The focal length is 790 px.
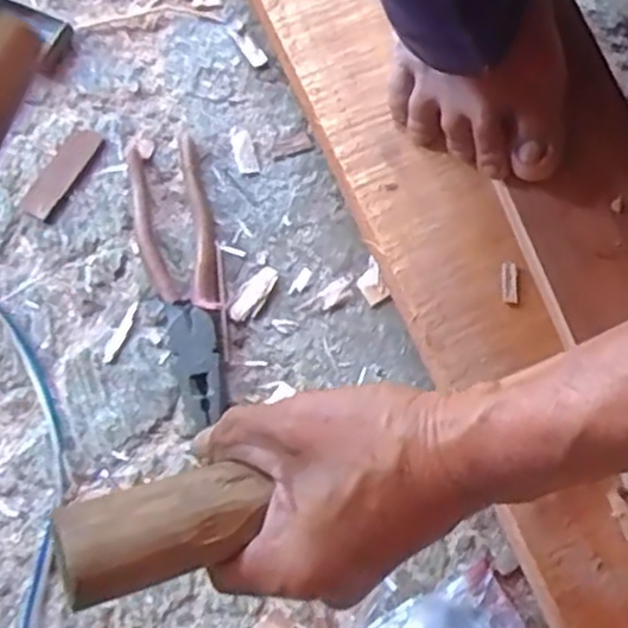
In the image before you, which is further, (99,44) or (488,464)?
(99,44)

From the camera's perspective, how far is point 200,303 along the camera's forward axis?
0.512 metres

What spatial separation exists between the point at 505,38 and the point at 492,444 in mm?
219

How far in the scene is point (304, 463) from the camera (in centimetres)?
31.1

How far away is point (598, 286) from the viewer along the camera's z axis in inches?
16.21

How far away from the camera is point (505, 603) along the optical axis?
1.512 ft

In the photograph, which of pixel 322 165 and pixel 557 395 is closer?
pixel 557 395

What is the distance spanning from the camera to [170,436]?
0.514 meters

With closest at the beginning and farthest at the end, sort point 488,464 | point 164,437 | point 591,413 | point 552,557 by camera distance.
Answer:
point 591,413 → point 488,464 → point 552,557 → point 164,437

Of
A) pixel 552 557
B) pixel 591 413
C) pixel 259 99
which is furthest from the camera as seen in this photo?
pixel 259 99

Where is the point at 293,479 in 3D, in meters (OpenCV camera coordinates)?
(-0.007, 0.064, 0.315)

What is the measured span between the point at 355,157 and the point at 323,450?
0.733ft

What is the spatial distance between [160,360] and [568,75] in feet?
1.007

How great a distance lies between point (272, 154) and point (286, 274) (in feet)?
0.285

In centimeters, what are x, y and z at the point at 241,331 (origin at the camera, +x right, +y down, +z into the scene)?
(-4.5, 1.1, 53.0)

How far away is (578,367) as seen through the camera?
265 millimetres

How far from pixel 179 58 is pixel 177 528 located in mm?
382

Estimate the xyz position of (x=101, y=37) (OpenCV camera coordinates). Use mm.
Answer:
(-150, -200, 591)

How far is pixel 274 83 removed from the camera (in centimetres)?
56.8

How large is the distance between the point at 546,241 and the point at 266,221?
0.200 metres

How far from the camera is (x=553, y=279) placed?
416 mm

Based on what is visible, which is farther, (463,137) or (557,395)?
(463,137)

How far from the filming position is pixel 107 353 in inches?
20.92
